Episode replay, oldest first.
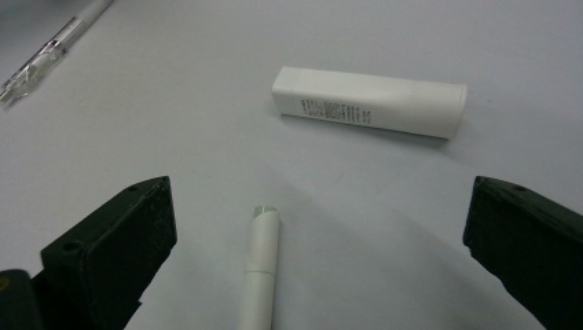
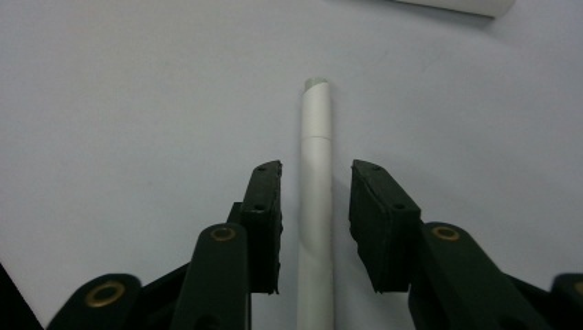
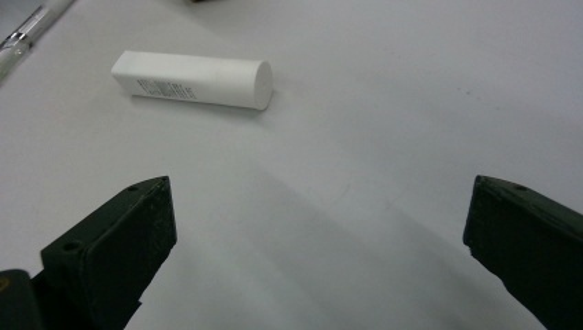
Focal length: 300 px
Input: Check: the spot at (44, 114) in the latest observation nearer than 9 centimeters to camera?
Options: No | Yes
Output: No
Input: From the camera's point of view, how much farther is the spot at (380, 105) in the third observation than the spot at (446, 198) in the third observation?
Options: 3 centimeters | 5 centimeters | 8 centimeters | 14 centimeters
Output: 3 centimeters
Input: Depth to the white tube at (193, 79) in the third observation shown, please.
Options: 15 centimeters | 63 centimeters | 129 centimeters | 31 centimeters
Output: 15 centimeters
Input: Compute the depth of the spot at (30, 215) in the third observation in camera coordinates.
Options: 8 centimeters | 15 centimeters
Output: 15 centimeters
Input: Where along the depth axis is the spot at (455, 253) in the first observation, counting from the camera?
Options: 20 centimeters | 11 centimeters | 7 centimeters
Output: 11 centimeters
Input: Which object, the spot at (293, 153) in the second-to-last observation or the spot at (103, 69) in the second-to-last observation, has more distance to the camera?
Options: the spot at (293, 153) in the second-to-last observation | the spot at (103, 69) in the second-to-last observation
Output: the spot at (103, 69) in the second-to-last observation
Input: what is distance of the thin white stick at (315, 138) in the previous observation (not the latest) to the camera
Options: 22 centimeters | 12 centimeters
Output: 12 centimeters
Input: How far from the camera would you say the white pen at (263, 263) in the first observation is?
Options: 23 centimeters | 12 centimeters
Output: 12 centimeters
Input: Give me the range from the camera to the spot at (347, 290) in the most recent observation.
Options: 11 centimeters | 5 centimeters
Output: 11 centimeters
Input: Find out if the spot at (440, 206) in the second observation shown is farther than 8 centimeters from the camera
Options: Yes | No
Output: Yes
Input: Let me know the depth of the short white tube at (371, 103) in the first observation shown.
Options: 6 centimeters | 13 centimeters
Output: 13 centimeters
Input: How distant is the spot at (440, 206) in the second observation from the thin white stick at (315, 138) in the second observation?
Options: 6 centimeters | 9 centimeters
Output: 6 centimeters
